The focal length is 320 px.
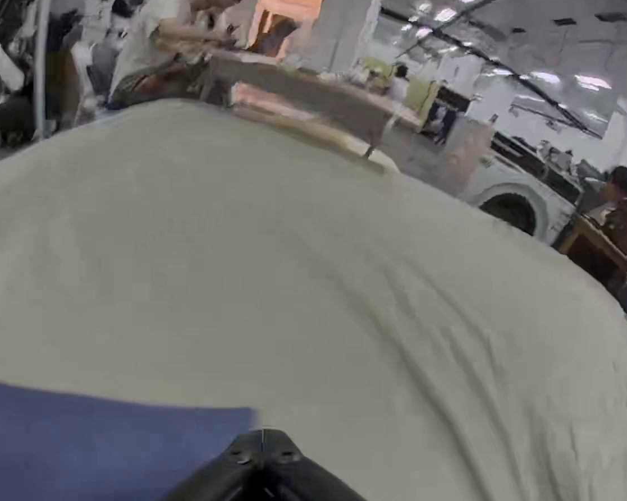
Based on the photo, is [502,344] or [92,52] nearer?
[502,344]

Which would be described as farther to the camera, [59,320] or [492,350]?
[492,350]

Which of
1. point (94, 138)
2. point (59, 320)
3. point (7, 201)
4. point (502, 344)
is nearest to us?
point (59, 320)

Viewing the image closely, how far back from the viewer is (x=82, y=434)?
0.137 m

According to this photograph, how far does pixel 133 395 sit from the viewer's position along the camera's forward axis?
173 mm

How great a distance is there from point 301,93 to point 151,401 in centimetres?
110.5

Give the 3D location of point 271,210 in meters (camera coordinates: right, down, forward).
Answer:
(-0.056, -0.056, 0.440)

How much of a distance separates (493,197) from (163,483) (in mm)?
1556

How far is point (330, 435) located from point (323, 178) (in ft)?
1.690

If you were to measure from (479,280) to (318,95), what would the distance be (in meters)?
0.810

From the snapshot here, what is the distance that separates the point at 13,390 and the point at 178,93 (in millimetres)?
1472

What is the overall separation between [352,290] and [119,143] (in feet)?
1.510

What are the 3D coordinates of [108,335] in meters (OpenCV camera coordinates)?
(-0.153, 0.061, 0.200)

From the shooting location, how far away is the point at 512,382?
1.077ft

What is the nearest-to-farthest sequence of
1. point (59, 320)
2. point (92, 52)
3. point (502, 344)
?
1. point (59, 320)
2. point (502, 344)
3. point (92, 52)

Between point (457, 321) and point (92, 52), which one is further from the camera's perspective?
point (92, 52)

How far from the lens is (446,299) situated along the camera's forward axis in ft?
1.382

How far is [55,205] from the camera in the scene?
0.962ft

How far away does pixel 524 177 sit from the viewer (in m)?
1.234

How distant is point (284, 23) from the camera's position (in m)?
1.138

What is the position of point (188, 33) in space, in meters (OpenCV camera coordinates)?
(-0.422, -0.839, 0.977)

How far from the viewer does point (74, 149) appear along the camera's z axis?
0.418 meters

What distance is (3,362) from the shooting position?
0.142 metres
